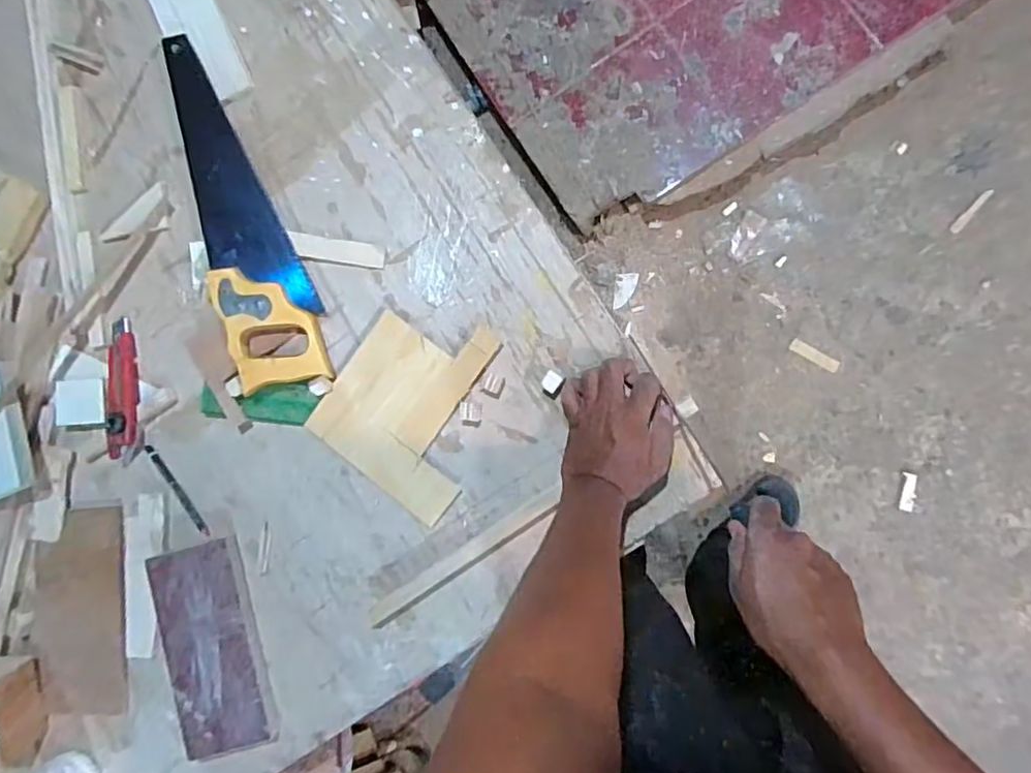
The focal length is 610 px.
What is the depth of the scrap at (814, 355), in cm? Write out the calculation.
Endpoints: (790, 343), (838, 370)
Actual span ~ 11.5 cm
Span in the image = sqrt((838 - 790)**2 + (370 - 343)**2) = 55 px
Depth = focal length * actual span / span in the image = 610 * 11.5 / 55 = 127.5 cm
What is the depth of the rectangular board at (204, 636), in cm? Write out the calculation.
Endpoints: (188, 547), (235, 751)
Actual span ~ 22.3 cm
Span in the image = sqrt((235 - 188)**2 + (751 - 547)**2) = 209 px
Depth = focal length * actual span / span in the image = 610 * 22.3 / 209 = 65.1 cm
